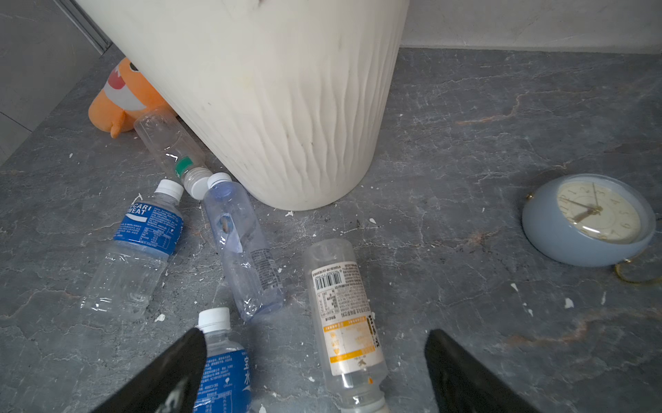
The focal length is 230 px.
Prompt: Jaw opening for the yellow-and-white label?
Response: About 0.047 m.

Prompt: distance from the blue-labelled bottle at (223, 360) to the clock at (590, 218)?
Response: About 0.363 m.

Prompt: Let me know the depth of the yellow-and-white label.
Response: About 0.207 m.

